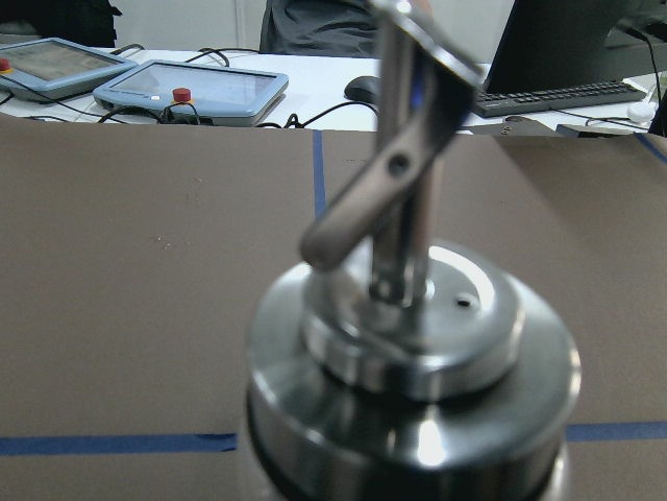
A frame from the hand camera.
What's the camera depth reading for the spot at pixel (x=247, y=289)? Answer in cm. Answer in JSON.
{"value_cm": 34.1}
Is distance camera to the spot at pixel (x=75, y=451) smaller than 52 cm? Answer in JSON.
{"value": true}
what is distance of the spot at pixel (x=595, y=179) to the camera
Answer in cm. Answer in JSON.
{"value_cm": 51.1}
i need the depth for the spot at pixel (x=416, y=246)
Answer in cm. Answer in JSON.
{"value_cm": 13.6}
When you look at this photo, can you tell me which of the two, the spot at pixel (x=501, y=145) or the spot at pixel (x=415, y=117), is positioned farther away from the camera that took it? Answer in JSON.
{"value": "spot at pixel (x=501, y=145)"}
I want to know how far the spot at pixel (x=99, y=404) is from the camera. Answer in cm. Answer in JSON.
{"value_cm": 26.0}
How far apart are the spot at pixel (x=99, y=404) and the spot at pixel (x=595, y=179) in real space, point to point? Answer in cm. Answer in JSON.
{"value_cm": 50.1}
